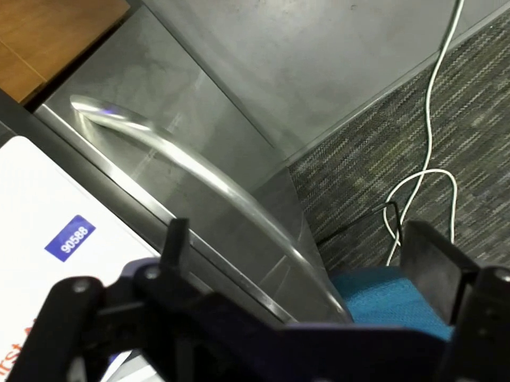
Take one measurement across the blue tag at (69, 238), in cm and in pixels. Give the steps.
Real size: about 3.7 cm
Opposite edges: (53, 256), (87, 220)
Apparent size = sqrt((87 - 53)^2 + (256 - 220)^2) = 50 px
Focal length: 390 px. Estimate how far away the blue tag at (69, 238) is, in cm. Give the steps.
Depth = focal length * real size / apparent size = 390 * 3.7 / 50 = 28.9 cm
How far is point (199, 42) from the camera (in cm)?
109.7
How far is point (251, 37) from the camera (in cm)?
110.1
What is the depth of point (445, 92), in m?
1.240
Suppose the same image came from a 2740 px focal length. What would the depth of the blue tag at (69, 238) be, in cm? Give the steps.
Depth = focal length * real size / apparent size = 2740 * 3.7 / 50 = 202.8 cm
